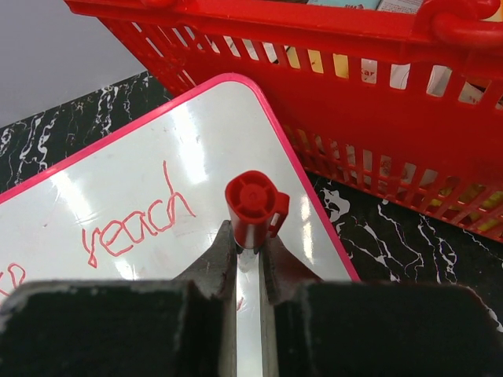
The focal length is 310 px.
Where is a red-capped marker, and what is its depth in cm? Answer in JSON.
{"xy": [254, 198], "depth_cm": 8.4}
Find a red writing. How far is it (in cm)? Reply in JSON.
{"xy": [142, 219], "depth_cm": 22.9}
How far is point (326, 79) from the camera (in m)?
0.19
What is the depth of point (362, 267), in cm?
30.5
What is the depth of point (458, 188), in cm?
22.3
